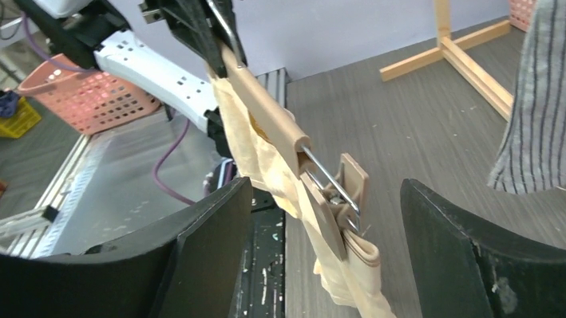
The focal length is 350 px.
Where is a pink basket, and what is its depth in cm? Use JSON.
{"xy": [92, 99], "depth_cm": 82.6}
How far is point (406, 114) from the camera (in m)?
0.613
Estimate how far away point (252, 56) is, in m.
0.816
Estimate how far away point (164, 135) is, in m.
0.807
